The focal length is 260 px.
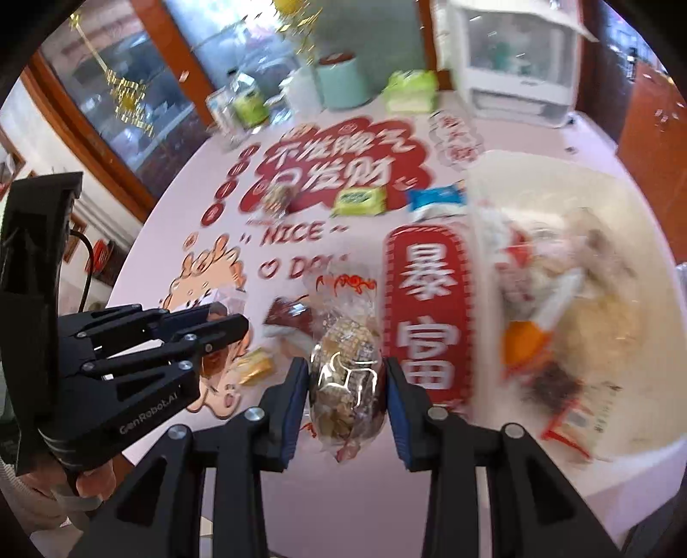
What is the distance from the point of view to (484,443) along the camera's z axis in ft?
0.210

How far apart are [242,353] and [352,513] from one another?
21.1cm

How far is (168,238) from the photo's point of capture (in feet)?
1.478

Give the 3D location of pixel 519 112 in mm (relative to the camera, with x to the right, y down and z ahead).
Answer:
(353, -370, 342)

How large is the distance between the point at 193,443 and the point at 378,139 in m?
0.488

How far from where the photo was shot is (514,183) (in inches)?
9.30

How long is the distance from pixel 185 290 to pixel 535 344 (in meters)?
0.451

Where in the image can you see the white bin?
(644, 240)

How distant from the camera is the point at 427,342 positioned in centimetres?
23.9

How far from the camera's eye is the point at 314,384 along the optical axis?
0.341 ft

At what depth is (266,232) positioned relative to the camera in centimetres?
36.4

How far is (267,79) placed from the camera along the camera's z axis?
50.3 centimetres

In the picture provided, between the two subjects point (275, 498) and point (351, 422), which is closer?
point (351, 422)

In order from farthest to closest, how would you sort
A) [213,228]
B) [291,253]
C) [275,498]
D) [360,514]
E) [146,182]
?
[146,182] → [213,228] → [291,253] → [275,498] → [360,514]

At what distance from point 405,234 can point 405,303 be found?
0.295ft

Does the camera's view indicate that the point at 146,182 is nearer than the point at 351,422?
No

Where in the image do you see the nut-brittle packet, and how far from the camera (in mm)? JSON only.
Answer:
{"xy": [346, 377], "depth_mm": 97}

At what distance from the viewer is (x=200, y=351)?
0.117m

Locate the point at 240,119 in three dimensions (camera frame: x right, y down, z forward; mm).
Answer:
(-273, -462, 534)
